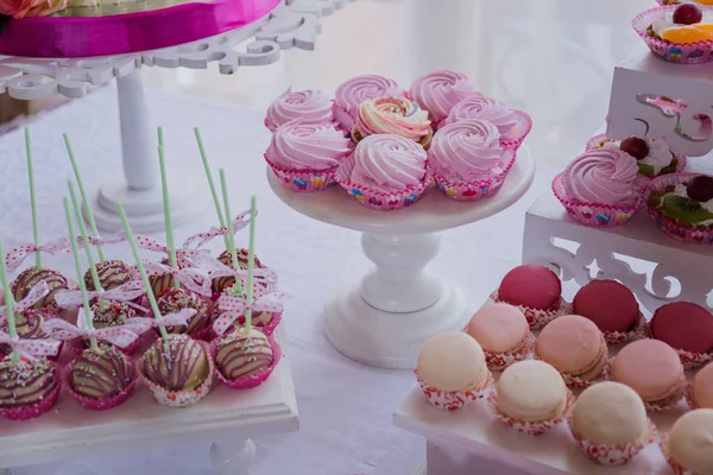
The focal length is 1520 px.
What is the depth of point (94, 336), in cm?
93.6
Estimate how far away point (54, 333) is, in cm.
94.4
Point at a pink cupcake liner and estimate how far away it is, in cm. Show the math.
Position in the image: (380, 196)
Edge pixels: (336, 182), (422, 195)
Span in the image = √((422 - 336)² + (195 - 182)²) = 87 px
True span ≈ 6.0 cm
Depth = focal length · true span / span in the image = 1520 · 6.0 / 87 = 104.8 cm
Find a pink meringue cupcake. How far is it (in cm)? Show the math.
Position in the image: (600, 188)
Edge pixels: (553, 190), (645, 185)
Span in the image = √((645 - 553)² + (190 - 185)²) = 92 px
True span ≈ 6.5 cm
Depth = focal length · true span / span in the image = 1520 · 6.5 / 92 = 107.4 cm
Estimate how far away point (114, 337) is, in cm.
93.3
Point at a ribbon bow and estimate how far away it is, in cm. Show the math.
Position in the image: (99, 334)
Edge pixels: (43, 328), (147, 329)
Span in the image = √((147 - 43)² + (329 - 328)²) = 104 px
True span ≈ 6.5 cm
Depth = focal length · true span / span in the image = 1520 · 6.5 / 104 = 95.0 cm
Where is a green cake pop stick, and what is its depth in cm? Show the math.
Position in the image: (79, 272)
Edge pixels: (64, 197), (94, 349)
Span in the image = √((94 - 64)² + (349 - 197)²) = 155 px
True span ≈ 9.5 cm
Depth = focal length · true span / span in the image = 1520 · 9.5 / 155 = 93.2 cm
